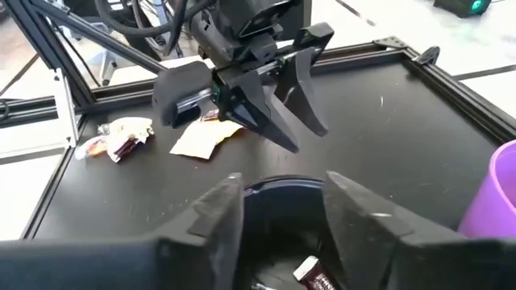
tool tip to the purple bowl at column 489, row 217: 250mm
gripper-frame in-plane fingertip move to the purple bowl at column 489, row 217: 206mm to the right / 93mm down
